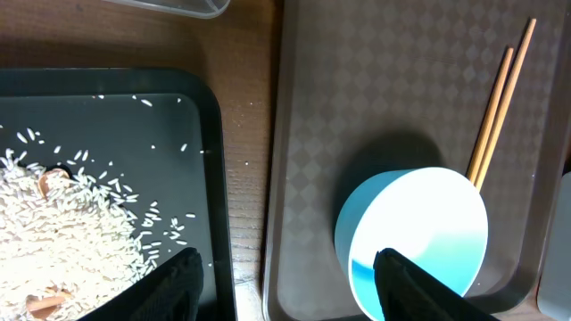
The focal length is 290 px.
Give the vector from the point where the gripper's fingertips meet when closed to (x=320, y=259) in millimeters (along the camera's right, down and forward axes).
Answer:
(27, 46, 138)

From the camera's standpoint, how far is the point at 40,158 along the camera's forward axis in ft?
0.539

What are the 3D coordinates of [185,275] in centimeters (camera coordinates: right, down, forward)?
(-3.0, 3.3, 8.4)

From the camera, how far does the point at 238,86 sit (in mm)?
196

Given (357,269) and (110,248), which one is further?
(357,269)

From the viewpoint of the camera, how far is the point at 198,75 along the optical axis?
18.7cm

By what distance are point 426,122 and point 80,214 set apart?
0.853ft

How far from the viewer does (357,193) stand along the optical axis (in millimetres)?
220

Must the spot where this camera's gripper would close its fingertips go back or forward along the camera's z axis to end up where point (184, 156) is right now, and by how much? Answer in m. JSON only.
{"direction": "forward", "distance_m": 0.094}

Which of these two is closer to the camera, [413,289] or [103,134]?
[413,289]

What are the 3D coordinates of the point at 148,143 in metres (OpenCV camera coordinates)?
(-0.088, -0.011, 0.181)

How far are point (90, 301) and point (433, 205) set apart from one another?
0.258 metres

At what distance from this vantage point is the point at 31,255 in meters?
0.166

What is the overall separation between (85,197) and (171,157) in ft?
0.180

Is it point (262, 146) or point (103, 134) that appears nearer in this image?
point (103, 134)

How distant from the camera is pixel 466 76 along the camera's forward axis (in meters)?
0.251

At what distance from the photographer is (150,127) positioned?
18.0cm

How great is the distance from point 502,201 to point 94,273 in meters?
0.355

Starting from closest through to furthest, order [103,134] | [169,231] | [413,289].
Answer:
[413,289]
[103,134]
[169,231]

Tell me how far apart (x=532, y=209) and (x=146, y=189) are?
36.7cm

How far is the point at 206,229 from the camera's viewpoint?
0.658 feet

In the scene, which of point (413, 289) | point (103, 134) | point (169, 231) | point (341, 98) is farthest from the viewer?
point (341, 98)

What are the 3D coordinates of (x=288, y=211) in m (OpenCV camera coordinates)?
(0.000, 0.038, 0.218)

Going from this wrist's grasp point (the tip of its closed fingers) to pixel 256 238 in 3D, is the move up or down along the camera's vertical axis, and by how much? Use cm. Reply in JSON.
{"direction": "down", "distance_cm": 2.4}

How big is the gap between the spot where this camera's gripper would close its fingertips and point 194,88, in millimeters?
113

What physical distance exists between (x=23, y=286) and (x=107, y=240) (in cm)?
4.9

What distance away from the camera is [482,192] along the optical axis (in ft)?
0.911
